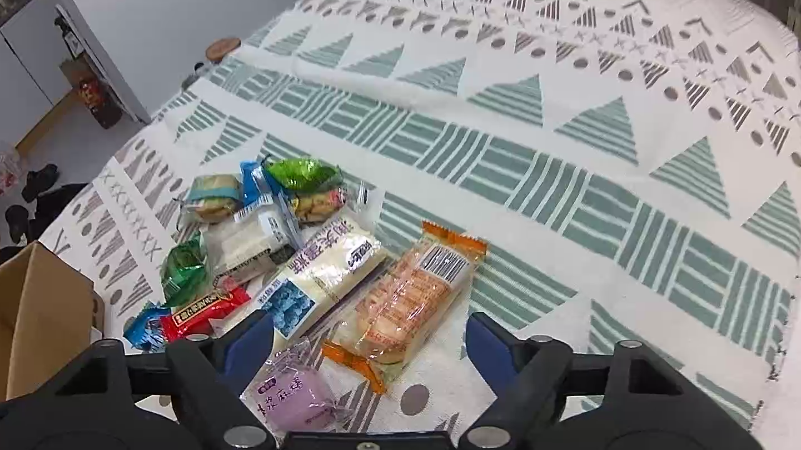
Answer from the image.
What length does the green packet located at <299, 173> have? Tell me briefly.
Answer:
Looks like 5.6 centimeters.
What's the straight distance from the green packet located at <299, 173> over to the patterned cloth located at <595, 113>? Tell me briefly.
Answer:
Best guess: 24.3 centimeters.
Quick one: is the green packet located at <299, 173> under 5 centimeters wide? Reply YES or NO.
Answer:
YES
